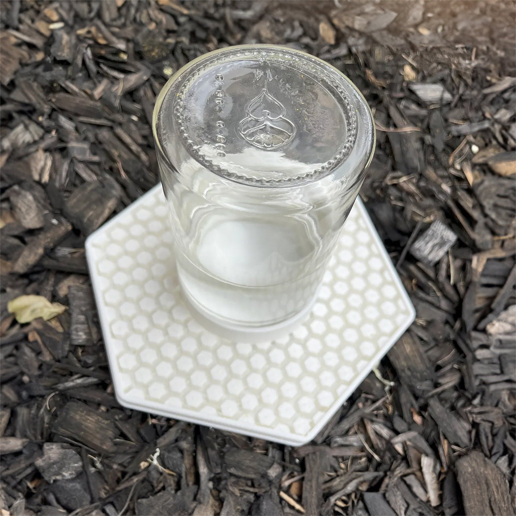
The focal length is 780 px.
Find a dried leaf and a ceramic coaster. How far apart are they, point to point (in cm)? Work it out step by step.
Dried leaf: pixel (34, 308), depth ≈ 40.1 cm
Ceramic coaster: pixel (240, 368), depth ≈ 37.0 cm
Gap across the image ≈ 11.1 cm
Depth gap = 40.1 - 37.0 = 3.1 cm
Distance = sqrt(gap across the image^2 + depth gap^2) = sqrt(11.1^2 + 3.1^2) = 11.5 cm
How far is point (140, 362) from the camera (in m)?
0.367
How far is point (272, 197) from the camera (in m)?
0.286
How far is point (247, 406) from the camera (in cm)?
36.2
